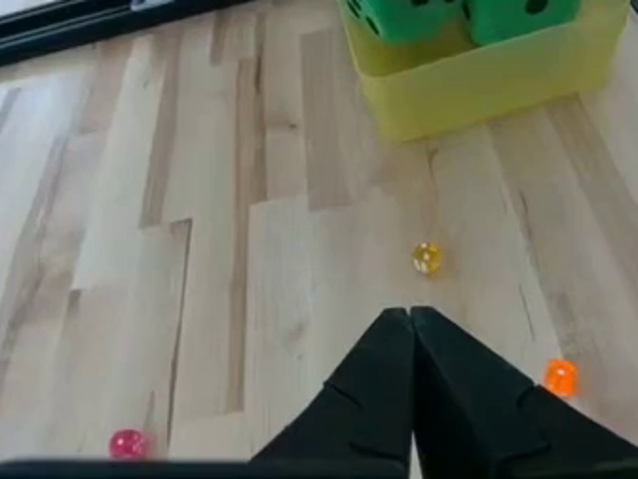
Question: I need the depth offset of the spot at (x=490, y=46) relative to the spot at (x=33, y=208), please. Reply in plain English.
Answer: Something like -126 millimetres.

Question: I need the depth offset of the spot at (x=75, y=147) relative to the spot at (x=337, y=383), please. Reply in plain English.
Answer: Something like 473 millimetres.

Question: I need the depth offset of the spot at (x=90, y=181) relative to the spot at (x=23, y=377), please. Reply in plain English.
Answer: Something like 105 millimetres.

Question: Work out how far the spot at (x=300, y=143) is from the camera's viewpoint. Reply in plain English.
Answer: 475 millimetres or so.

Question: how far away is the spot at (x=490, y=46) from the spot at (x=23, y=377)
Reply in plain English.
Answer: Straight line: 368 millimetres.

